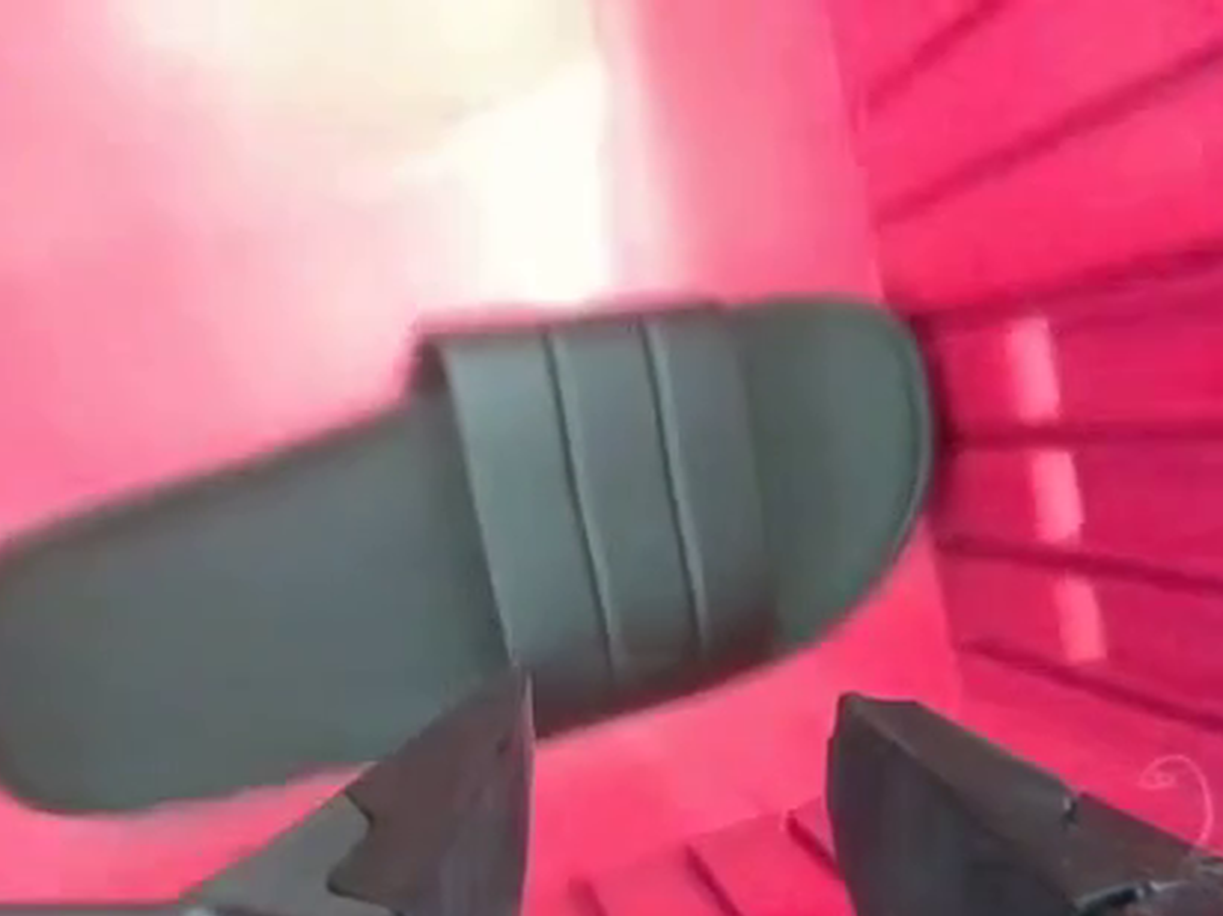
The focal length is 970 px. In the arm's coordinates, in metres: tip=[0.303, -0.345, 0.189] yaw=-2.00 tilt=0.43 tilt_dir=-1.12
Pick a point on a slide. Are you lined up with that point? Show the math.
Slide: pixel (435, 566)
Going straight down, the gripper lands at: (465, 593)
Offset right in the picture: about -0.008 m
Offset up in the picture: about 0.007 m
Picture right, in the arm's axes = (cos(yaw), sin(yaw)) = (cos(-2.00), sin(-2.00)) = (-0.416, -0.909)
Picture up, in the arm's axes = (-sin(yaw), cos(yaw)) = (0.909, -0.416)
Move = offset right * picture right + offset up * picture up = -0.008 * (-0.416, -0.909) + 0.007 * (0.909, -0.416) = (0.010, 0.004) m
Target = tip + move = (0.303, -0.345) + (0.010, 0.004) = (0.313, -0.341) m
Length of the move = sqrt(0.010^2 + 0.004^2) = 0.011 m
Lined up (within 0.02 m)? 0.011 < 0.02, so yes
